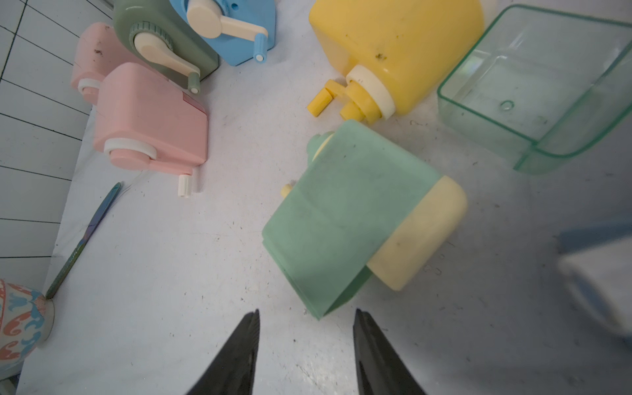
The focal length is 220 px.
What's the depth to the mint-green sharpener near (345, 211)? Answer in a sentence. Measured from the camera, the mint-green sharpener near (345, 211) is 3.8 in away.
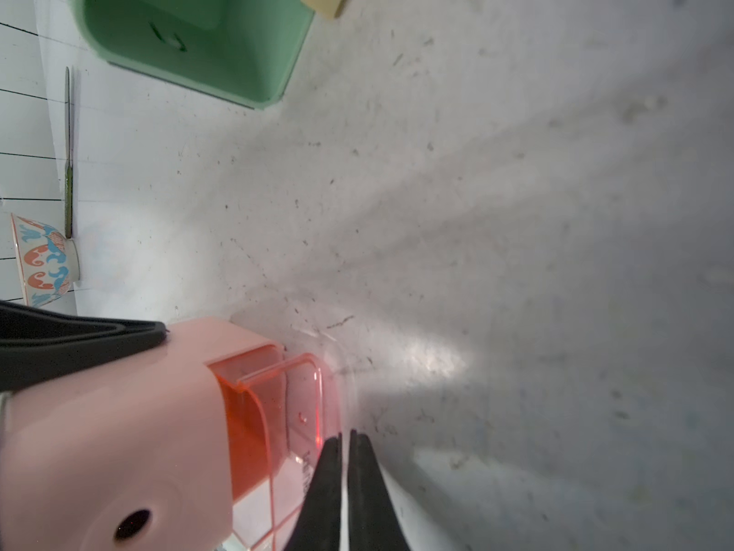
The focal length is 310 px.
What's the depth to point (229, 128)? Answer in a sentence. Measured from the camera, point (229, 128) is 4.9 in away.
